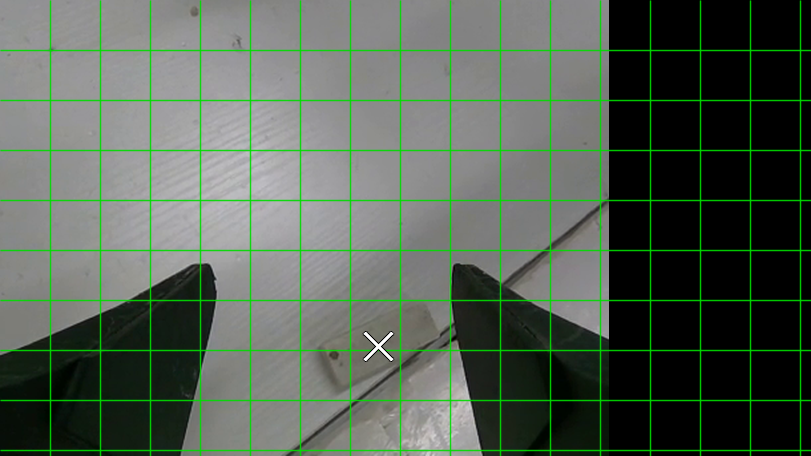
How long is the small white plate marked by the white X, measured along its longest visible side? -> 5.6 centimeters
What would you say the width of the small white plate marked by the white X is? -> 2.3 centimeters
